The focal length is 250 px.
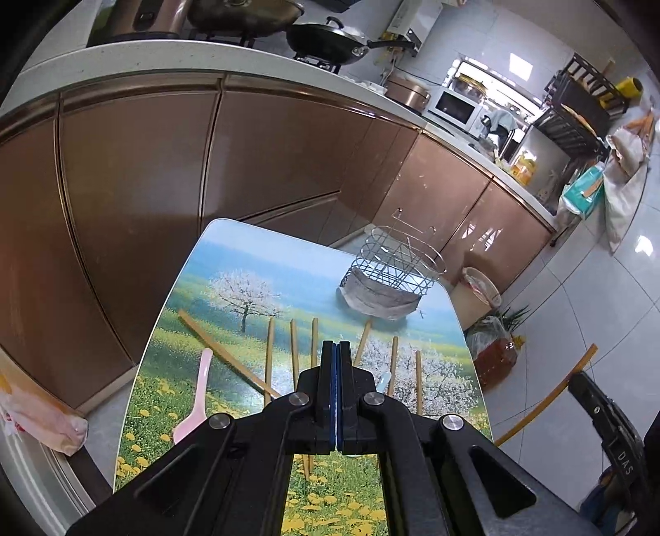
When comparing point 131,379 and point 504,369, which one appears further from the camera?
point 504,369

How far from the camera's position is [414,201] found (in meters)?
1.324

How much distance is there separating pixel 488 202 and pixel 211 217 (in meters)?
1.239

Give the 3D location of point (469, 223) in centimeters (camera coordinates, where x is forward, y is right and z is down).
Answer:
(119.7, 71.5, -30.9)

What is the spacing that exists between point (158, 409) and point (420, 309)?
510 mm

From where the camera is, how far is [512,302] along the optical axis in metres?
1.058

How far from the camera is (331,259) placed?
53.2 cm

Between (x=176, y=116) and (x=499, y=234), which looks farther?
(x=499, y=234)

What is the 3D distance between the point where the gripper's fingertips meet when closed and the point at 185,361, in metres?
0.250

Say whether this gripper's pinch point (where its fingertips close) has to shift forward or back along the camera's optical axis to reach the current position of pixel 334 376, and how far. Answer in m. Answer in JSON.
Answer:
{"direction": "back", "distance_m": 0.036}

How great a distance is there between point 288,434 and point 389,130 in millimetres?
1033

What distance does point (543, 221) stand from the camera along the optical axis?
941 millimetres

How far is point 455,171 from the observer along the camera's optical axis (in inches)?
44.08

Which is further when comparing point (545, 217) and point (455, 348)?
point (545, 217)

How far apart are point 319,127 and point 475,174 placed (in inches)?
36.59

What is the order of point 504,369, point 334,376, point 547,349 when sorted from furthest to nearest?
point 504,369, point 547,349, point 334,376

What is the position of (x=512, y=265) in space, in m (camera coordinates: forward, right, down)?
(1.140, 0.967, -0.084)

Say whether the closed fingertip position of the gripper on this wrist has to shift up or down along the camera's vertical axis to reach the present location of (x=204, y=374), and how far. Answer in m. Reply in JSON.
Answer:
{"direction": "down", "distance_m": 0.078}

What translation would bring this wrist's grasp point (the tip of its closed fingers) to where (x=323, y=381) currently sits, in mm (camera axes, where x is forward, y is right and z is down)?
(-43, -4, 2)

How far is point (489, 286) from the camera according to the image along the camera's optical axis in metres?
1.202

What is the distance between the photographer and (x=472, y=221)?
1179 millimetres

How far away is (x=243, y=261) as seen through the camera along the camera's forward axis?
433 mm

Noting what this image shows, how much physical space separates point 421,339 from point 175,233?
0.522 metres

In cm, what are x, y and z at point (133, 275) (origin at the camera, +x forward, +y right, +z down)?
(37.2, -38.5, -1.1)

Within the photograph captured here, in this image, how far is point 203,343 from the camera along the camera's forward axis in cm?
30.3

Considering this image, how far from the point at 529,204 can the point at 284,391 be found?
52.47 inches

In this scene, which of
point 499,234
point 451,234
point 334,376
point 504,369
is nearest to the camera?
point 334,376
